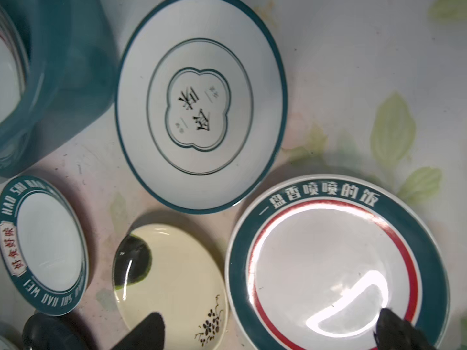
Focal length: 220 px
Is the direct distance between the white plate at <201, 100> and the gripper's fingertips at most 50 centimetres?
Yes
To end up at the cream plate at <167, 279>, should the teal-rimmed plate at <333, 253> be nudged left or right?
Left
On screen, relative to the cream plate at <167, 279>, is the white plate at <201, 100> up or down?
Up
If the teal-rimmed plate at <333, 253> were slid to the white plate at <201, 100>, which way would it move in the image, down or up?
Up
